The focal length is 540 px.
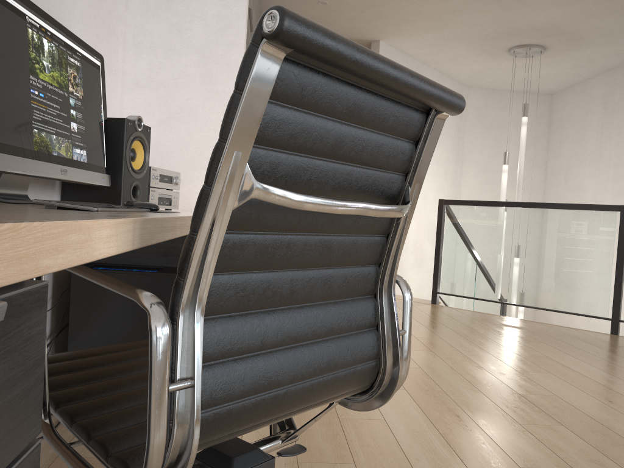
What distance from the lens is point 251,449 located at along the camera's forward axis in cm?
94

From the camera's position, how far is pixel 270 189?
0.66 metres

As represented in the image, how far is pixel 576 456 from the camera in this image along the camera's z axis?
1855 millimetres

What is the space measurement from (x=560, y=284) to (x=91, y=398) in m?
4.31

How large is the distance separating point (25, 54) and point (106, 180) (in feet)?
1.90

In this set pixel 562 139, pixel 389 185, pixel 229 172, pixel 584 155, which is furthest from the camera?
pixel 562 139

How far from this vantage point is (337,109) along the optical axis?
75 cm

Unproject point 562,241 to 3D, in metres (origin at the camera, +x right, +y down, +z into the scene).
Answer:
(2.06, 0.06, 4.44)

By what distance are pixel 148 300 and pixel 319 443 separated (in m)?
1.38

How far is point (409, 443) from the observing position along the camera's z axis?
1.87 m

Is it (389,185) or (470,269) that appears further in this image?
(470,269)

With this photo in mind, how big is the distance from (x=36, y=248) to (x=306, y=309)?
51 centimetres

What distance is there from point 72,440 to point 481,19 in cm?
488

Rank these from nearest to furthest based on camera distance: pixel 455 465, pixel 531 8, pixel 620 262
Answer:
pixel 455 465 < pixel 620 262 < pixel 531 8

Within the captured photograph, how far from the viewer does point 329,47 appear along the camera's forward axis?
2.08 feet

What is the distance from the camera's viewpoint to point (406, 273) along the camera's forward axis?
6609mm

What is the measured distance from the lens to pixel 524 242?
15.2 feet

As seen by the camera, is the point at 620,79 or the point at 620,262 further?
the point at 620,79

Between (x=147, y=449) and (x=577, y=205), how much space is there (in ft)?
14.5

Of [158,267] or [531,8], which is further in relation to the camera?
[531,8]

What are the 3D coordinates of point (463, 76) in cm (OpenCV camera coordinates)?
(197, -205, 703)

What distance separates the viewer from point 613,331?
417cm

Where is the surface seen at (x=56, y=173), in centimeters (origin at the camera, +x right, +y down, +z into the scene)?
(-72, -17, 152)
